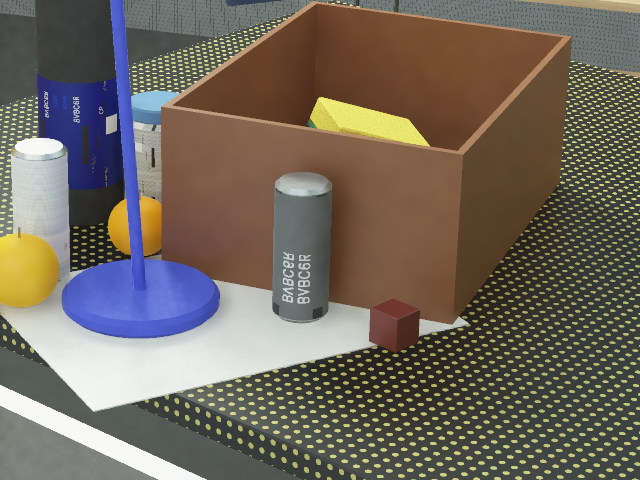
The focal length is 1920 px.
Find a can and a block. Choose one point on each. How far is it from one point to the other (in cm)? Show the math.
Can: pixel (301, 247), depth ≈ 175.4 cm
Block: pixel (394, 325), depth ≈ 172.8 cm
Difference in the image plane ≈ 10.9 cm
Depth difference = 175.4 − 172.8 = 2.6 cm
Distance = √(difference in the image plane² + depth difference²) = √(10.9² + 2.6²) = 11.2 cm
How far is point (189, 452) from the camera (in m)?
3.135
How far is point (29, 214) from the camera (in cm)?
181.9
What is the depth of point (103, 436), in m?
1.263
